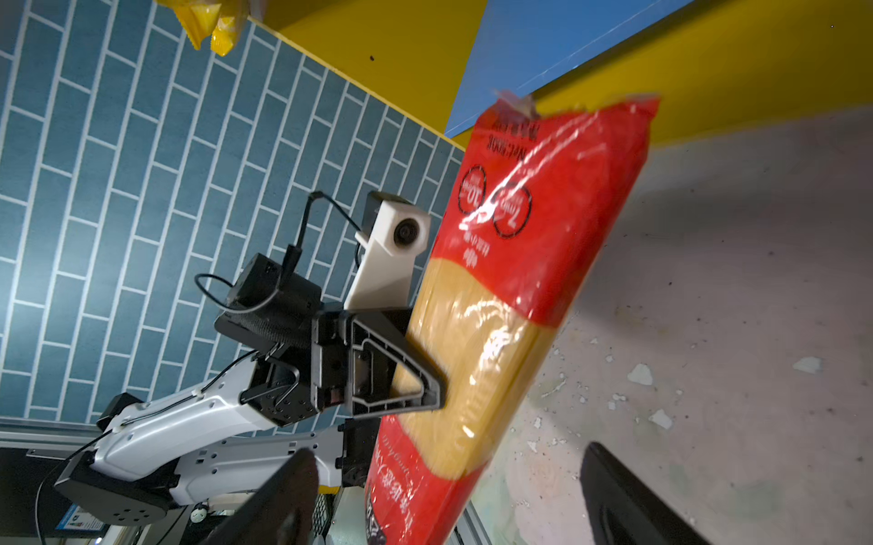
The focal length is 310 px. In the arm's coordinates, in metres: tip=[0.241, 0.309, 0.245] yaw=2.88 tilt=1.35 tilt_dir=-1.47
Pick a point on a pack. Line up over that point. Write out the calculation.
Pack: at (519, 264)
Spot straight below the gripper: (755, 501)
Gap right in the image ≈ 0.033 m (measured in the arm's xy plane; from this camera angle, the point appears left of the landing spot)
Gap up in the image ≈ 0.059 m
Image right, in the arm's axes = (cos(yaw), sin(yaw)) = (cos(2.88), sin(2.88)) = (-0.966, 0.259)
Image up, in the arm's axes = (-sin(yaw), cos(yaw)) = (-0.259, -0.966)
Move = gap right * image right + gap up * image up = 0.033 * (-0.966, 0.259) + 0.059 * (-0.259, -0.966) = (-0.047, -0.048) m
Target = tip + move = (0.241, 0.309) + (-0.047, -0.048) = (0.194, 0.261) m
Distance to move = sqrt((-0.047)^2 + (-0.048)^2) = 0.067 m
Lined up to begin with (within 0.02 m)? 0.067 >= 0.02, so no
